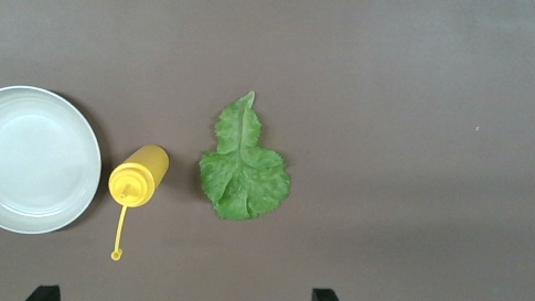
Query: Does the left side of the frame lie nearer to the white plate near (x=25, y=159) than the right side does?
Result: Yes.
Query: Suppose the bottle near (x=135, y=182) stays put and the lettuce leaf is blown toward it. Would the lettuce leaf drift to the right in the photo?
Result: No.
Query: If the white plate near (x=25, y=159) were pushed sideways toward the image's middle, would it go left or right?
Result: Right.
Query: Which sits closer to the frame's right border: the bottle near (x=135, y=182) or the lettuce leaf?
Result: The lettuce leaf.
